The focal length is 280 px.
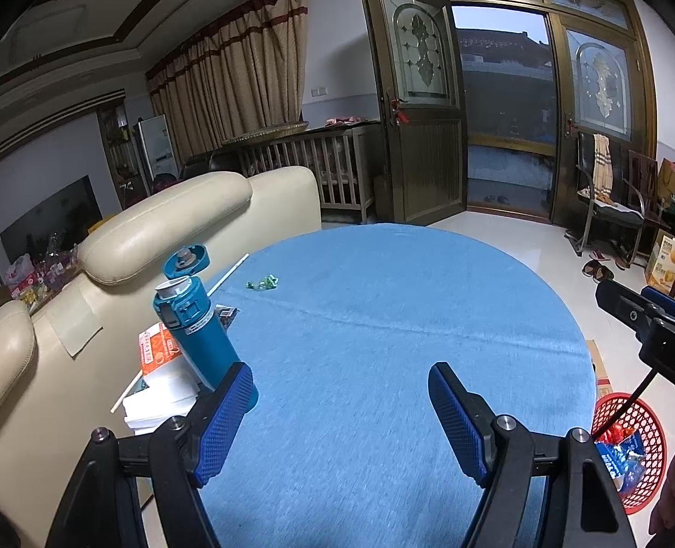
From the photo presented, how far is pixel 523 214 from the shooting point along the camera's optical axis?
7.834 ft

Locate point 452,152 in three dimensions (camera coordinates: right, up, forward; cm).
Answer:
(100.9, 109.2, 218.9)

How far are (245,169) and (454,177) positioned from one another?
6.660 ft

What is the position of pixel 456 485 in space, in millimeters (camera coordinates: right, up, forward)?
(135, -235, 231)

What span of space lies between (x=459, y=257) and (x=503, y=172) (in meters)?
2.468

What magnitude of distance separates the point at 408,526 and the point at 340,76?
3.133 meters

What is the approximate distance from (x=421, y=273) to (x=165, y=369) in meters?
0.538

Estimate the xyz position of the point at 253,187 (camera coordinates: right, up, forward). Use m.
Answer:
(-0.266, 0.281, 0.849)

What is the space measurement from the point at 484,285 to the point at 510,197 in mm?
2616

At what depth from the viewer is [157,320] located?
55.0cm

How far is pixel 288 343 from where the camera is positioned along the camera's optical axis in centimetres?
47.4

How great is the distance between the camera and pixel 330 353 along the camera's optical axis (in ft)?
1.449

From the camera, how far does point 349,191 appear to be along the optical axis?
7.568ft

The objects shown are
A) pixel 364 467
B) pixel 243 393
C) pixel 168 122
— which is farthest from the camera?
pixel 168 122

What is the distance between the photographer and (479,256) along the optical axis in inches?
25.44

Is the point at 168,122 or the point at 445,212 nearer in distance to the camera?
the point at 445,212

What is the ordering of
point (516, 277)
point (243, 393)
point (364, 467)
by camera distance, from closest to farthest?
point (243, 393) → point (364, 467) → point (516, 277)

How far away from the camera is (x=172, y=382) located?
34.2 cm

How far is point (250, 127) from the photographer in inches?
113.91

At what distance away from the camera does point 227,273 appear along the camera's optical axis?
0.712 meters

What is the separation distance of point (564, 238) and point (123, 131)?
17.473 feet

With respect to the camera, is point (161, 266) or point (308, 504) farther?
point (161, 266)

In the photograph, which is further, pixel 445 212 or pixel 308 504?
pixel 445 212
